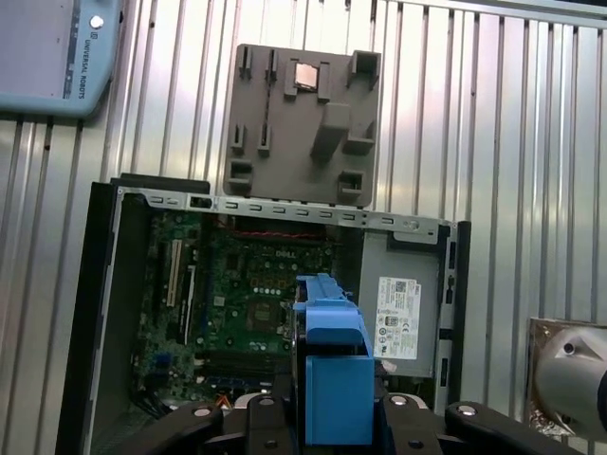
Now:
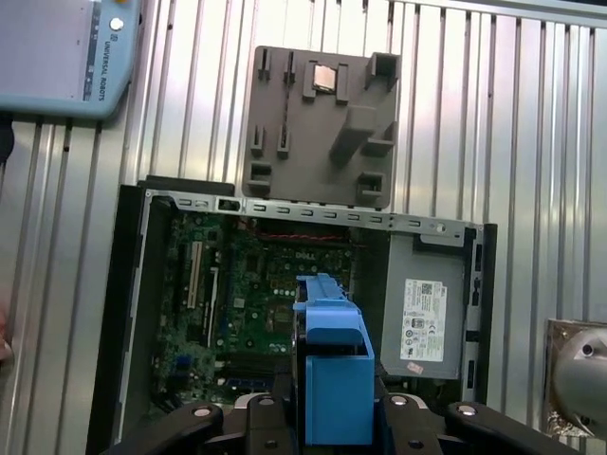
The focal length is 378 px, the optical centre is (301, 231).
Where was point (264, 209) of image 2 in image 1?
[236, 206]
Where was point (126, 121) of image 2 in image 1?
[107, 119]
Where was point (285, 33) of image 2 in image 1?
[267, 31]
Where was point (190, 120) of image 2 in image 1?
[171, 119]
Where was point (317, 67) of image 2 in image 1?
[298, 65]
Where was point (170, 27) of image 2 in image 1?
[152, 25]
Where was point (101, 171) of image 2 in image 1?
[83, 169]
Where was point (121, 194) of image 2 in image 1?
[93, 192]
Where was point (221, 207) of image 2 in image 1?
[193, 204]
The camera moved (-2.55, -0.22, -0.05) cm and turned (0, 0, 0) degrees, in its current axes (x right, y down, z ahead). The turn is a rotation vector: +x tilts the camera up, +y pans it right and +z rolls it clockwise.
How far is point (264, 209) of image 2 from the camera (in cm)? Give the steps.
Same point in image 1: (236, 206)
Lens distortion: small
Corrected for the turn = (236, 206) rotated by (0, 0, 0) degrees = (236, 206)
Parallax in x = 236 - 264 = -28 px
Pixels from centre = 236 - 301 = -65 px
Depth = (focal length * move right - pixels from centre * move ahead) / parallax = (378 * (-2.55) - (-65) * (-0.05)) / (-28) = (-963.9 - 3.25) / (-28) = -967.15 / (-28) = 34.5 cm
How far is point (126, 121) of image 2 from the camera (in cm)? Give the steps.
Same point in image 1: (107, 119)
Lens distortion: small
Corrected for the turn = (107, 119) rotated by (0, 0, 0) degrees = (107, 119)
Parallax in x = 107 - 126 = -19 px
Pixels from centre = 107 - 301 = -194 px
Depth = (focal length * move right - pixels from centre * move ahead) / parallax = (378 * (-2.55) - (-194) * (-0.05)) / (-19) = (-963.9 - 9.7) / (-19) = -973.6 / (-19) = 51.2 cm
